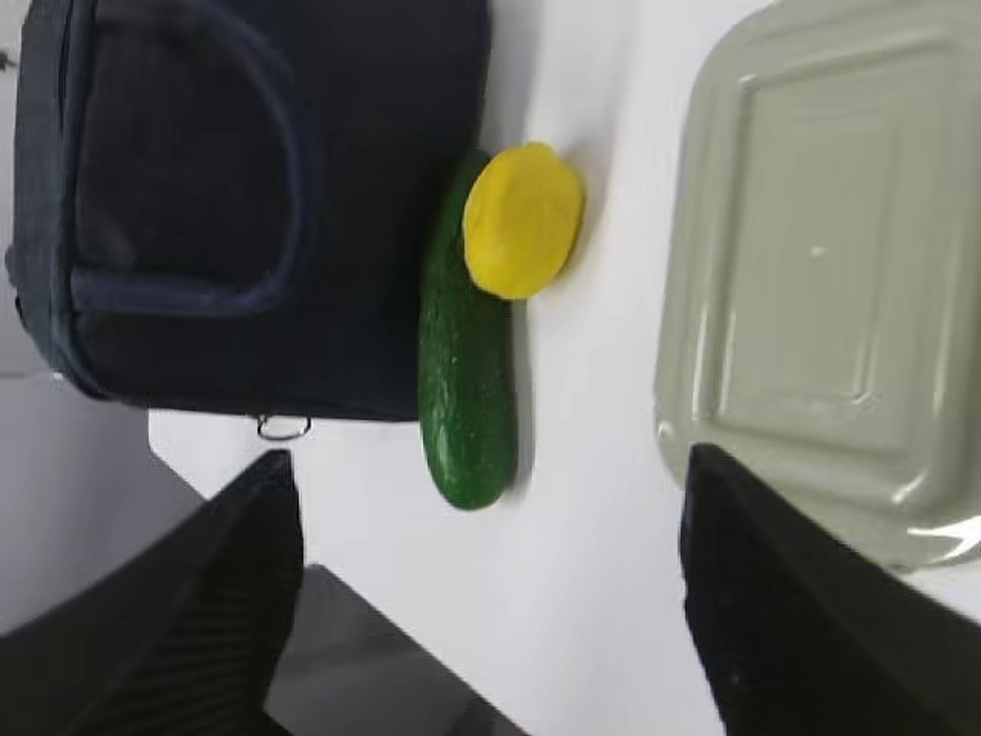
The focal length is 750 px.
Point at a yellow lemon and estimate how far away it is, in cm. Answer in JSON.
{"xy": [523, 218], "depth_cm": 32.9}
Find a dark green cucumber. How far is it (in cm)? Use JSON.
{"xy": [468, 422], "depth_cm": 36.3}
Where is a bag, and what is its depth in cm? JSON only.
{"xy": [236, 161], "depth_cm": 31.9}
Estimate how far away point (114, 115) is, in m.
0.299
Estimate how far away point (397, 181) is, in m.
0.380
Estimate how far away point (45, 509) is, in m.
0.930
